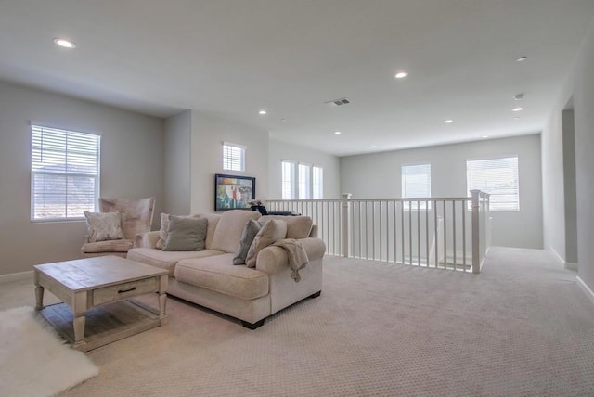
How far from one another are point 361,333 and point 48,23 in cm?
380

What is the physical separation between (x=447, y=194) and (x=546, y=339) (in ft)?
20.8

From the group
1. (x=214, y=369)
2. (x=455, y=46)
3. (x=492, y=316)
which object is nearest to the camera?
(x=214, y=369)

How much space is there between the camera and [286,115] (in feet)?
17.6

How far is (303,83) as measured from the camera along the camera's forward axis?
3.93 metres

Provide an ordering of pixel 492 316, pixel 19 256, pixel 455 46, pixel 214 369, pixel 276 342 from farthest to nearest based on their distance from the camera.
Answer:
pixel 19 256
pixel 455 46
pixel 492 316
pixel 276 342
pixel 214 369

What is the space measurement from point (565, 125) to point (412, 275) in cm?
320

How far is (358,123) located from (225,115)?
2.65 metres

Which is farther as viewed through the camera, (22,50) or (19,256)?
(19,256)

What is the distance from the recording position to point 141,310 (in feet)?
8.56

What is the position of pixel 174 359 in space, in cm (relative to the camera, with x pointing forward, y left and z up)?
(187, 80, -105)

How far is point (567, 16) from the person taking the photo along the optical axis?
8.25ft

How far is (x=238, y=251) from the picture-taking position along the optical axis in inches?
106

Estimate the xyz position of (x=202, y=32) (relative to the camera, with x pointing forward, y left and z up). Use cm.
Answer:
(275, 90, 158)

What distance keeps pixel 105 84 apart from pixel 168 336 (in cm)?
353

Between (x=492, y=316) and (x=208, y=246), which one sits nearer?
(x=492, y=316)

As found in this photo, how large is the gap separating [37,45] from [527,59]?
17.3ft

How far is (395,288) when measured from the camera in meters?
3.30

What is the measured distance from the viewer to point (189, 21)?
258 centimetres

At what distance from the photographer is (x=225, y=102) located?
15.3 ft

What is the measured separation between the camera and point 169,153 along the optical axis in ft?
17.9

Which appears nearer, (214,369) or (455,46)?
(214,369)

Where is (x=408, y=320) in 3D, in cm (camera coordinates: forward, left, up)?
(245, -95, -104)
